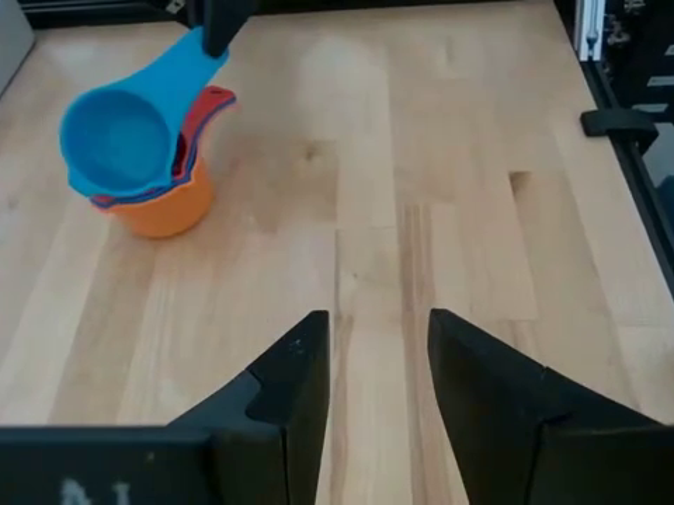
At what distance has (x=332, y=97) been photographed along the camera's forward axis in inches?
17.13

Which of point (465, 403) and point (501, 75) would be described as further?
point (501, 75)

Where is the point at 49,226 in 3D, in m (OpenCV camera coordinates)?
(-0.241, -0.022, 0.379)

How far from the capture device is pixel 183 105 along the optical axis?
30.4cm

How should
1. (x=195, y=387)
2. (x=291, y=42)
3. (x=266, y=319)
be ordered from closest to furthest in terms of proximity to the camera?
(x=195, y=387) < (x=266, y=319) < (x=291, y=42)

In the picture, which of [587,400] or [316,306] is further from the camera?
[316,306]

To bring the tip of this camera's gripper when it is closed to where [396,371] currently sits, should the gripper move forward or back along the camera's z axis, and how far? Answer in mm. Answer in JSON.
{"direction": "forward", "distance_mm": 184}

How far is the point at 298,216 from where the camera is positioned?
365mm

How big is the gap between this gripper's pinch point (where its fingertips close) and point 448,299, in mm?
218

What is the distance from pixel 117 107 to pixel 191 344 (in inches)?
6.54

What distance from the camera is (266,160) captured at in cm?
39.9

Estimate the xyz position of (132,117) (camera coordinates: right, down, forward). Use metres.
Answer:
(-0.137, -0.091, 0.305)

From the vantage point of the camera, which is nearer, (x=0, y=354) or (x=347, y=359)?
(x=347, y=359)

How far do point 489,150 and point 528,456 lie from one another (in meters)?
0.360

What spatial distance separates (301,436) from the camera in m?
0.070

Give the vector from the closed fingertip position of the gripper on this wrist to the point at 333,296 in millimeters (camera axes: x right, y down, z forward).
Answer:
(-13, 11, 216)

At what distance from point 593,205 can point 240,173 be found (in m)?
0.286

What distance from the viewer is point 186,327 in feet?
1.054

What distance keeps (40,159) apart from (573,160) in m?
0.475

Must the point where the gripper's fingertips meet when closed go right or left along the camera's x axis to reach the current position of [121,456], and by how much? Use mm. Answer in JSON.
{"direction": "left", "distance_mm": 27}

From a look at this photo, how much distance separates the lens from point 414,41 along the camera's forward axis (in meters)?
0.470

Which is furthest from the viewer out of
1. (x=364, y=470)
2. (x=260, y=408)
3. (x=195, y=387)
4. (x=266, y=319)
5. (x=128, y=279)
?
(x=128, y=279)

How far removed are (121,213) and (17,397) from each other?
14.1 cm

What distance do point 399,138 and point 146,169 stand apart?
0.688 ft

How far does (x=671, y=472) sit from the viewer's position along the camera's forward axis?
0.037 metres

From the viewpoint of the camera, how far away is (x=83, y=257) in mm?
360

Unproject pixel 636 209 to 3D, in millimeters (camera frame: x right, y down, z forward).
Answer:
(229, -33, 344)
